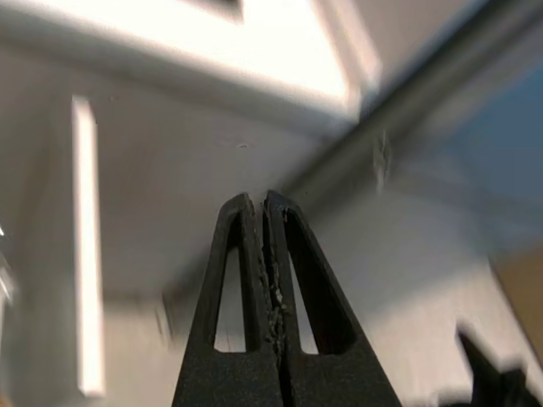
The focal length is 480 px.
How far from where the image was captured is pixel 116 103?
621 mm

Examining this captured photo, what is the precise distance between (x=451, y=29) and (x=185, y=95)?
1.088 feet

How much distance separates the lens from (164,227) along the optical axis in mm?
934

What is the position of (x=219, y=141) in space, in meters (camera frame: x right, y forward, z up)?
(-0.087, 0.754, 0.099)

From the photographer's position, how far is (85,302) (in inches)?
15.33

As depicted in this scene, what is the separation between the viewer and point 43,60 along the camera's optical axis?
0.53 m

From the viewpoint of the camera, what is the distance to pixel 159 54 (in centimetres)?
55.1

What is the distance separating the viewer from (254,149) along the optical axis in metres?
0.80

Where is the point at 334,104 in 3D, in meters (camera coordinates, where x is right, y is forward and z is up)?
(0.087, 0.713, 0.143)

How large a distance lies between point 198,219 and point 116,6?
48.2cm

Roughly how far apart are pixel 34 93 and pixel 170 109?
180mm

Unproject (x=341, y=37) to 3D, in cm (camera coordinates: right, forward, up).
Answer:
(10.0, 73.7, 24.7)

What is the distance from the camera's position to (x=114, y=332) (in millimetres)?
1157

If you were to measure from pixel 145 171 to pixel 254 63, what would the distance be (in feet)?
0.84

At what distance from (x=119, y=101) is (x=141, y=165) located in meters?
0.15

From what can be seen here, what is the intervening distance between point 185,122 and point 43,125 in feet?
0.65

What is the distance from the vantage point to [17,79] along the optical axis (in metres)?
0.54

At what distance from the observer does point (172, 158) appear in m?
0.76
